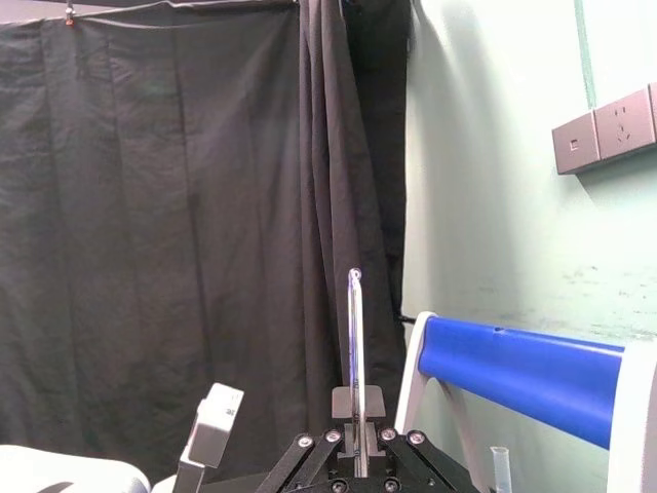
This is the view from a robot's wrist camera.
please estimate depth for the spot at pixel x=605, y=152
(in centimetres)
63.9 cm
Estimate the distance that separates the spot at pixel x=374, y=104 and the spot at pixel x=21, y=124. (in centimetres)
104.2 cm
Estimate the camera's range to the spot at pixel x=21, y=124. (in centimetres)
117.3 cm
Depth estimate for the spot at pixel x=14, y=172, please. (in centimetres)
116.1 cm
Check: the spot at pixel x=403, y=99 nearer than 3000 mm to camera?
yes
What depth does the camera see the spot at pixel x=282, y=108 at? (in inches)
48.0 in
